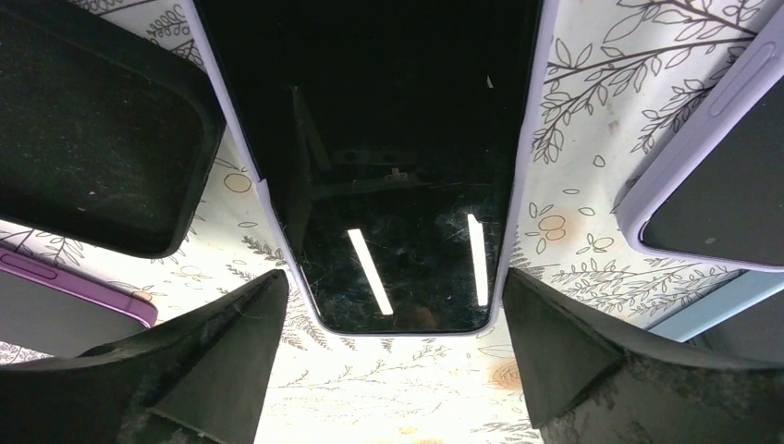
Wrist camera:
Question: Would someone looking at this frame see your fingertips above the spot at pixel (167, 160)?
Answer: no

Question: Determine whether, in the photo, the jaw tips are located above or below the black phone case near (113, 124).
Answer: below

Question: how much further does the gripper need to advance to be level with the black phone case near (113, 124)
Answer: about 7 mm

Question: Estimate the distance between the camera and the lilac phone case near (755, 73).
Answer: about 89 mm

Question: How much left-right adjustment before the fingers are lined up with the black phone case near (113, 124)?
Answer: 75 mm left

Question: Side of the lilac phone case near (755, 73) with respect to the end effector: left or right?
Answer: right

